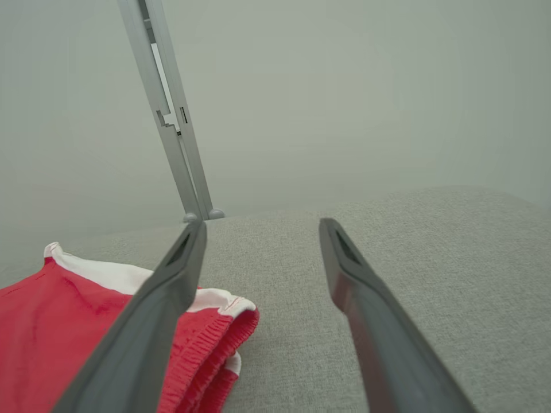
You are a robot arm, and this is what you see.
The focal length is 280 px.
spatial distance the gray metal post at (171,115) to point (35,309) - 474 mm
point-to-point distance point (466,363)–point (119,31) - 713 mm
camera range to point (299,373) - 198 mm
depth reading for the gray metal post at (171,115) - 618 mm
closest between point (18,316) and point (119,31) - Point (18,316)
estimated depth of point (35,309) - 258 mm
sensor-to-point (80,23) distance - 515 mm
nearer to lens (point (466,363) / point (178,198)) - Point (466,363)
